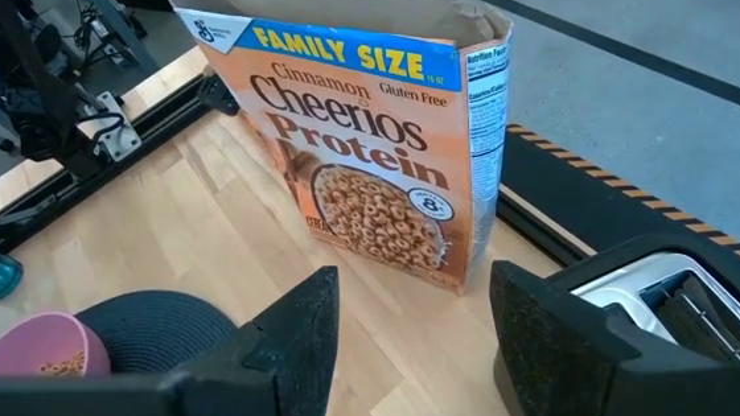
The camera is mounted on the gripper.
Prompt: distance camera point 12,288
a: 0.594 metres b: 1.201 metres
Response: a

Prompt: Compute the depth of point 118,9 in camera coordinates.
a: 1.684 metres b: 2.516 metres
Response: a

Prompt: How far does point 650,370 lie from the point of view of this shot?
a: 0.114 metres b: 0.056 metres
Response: b

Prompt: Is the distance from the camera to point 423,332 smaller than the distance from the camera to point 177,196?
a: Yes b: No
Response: a

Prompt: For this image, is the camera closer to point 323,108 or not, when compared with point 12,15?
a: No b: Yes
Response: b

